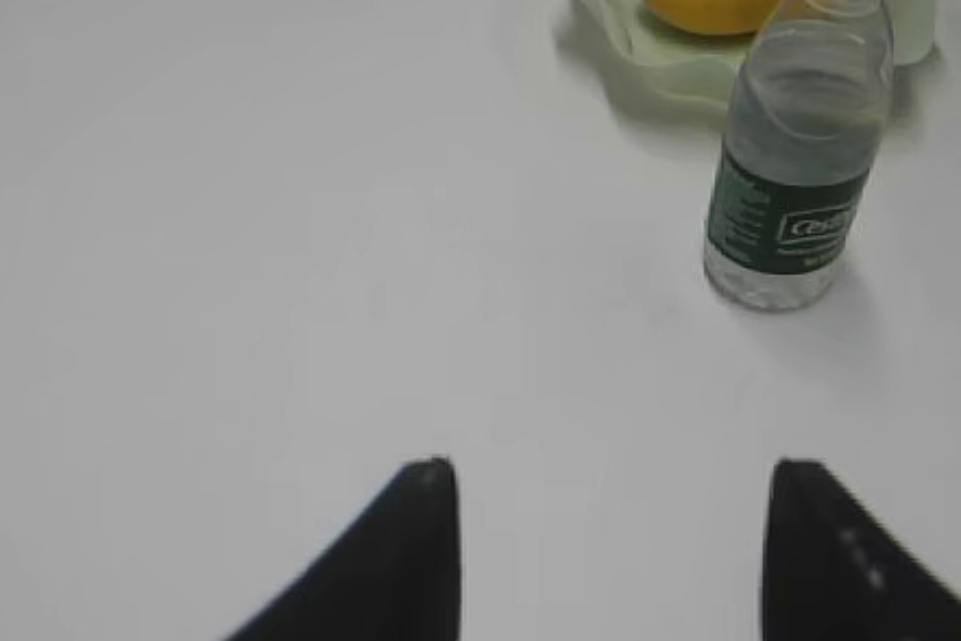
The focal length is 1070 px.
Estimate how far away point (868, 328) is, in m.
0.45
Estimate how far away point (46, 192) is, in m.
0.47
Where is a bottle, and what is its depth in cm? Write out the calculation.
Pixel: (811, 94)
Edges: (735, 83), (881, 128)
Apparent size = √((881 - 735)² + (128 - 83)²) = 153 px
Real size ≈ 5.4 cm
Depth = focal length · real size / apparent size = 1070 · 5.4 / 153 = 37.8 cm
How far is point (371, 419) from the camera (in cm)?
40.2
